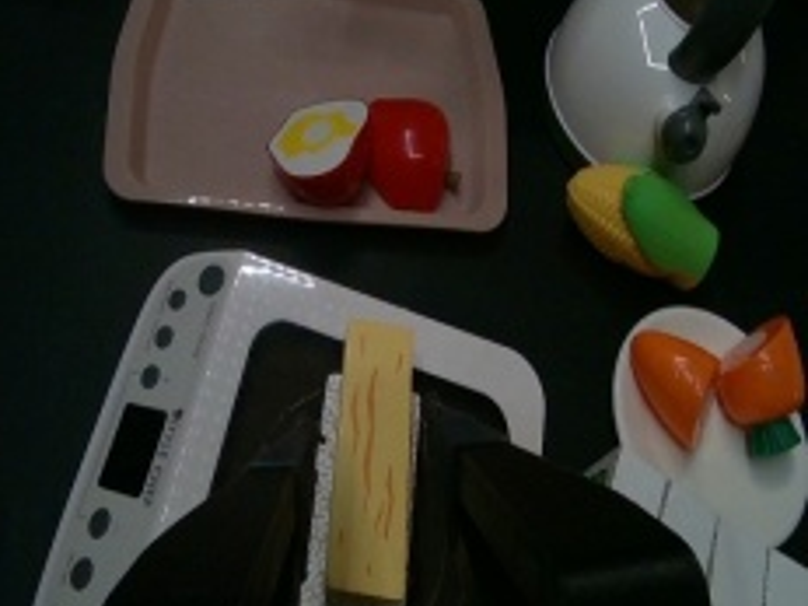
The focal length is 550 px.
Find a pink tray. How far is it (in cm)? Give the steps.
Position in the image: (215, 50)
Edge pixels: (112, 69), (501, 112)
Apparent size = √((501 - 112)² + (112 - 69)²) = 391 px
Physical size ≈ 22.8 cm
Distance = focal length × physical size / apparent size = 550 × 22.8 / 391 = 32.1 cm
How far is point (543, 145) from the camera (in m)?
0.341
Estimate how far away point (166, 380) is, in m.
0.235
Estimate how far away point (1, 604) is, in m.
0.222
